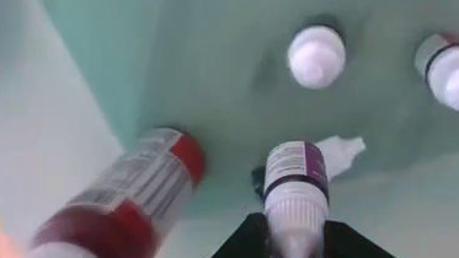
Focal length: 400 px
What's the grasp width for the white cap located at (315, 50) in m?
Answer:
0.017 m
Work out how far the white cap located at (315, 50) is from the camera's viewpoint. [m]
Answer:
0.116 m
